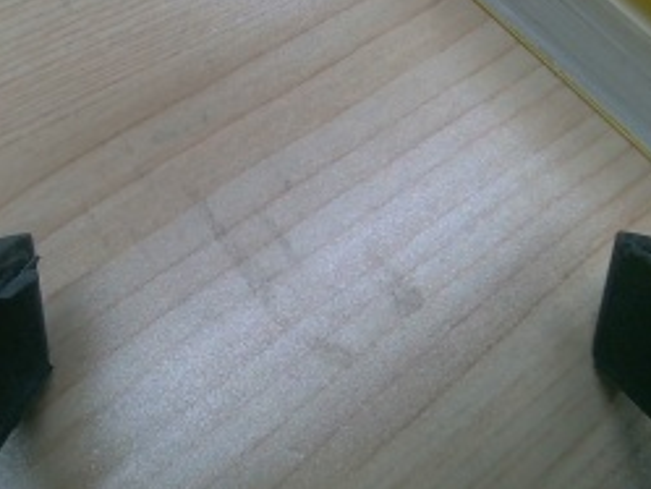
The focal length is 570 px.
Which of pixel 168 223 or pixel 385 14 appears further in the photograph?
pixel 385 14

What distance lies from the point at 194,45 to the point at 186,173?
3.3cm

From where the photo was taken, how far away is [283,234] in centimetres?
10.7

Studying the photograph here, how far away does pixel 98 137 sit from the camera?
0.365 ft

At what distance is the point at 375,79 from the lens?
124mm

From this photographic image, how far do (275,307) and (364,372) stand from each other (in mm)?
19

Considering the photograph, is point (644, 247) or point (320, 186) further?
point (320, 186)

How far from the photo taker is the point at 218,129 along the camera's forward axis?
0.12 m

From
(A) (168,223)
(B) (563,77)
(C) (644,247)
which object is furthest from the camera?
(B) (563,77)

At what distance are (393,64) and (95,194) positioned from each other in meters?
0.07

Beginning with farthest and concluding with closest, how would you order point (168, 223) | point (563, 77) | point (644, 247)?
point (563, 77) → point (168, 223) → point (644, 247)

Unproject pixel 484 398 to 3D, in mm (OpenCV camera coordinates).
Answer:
(26, 26, 99)

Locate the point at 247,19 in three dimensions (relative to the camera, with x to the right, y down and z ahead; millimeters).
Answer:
(-18, -52, 128)

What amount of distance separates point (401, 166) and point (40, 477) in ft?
0.28

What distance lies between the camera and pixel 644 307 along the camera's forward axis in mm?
82

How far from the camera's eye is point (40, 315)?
7.8cm

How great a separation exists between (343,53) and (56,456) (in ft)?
0.32

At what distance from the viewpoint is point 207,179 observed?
11.0cm

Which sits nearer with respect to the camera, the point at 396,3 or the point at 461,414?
the point at 461,414

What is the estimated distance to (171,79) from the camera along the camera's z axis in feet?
0.39

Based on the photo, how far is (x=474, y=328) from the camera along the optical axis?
0.341ft

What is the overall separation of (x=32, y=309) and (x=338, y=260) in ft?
0.17

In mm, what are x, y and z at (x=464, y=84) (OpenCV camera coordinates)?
(29, -35, 125)
